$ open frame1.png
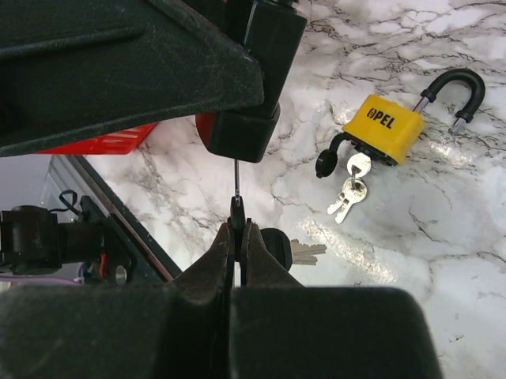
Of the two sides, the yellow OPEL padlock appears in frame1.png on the right.
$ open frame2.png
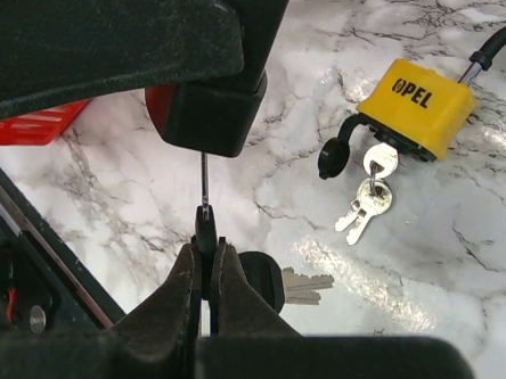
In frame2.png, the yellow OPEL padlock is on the right.
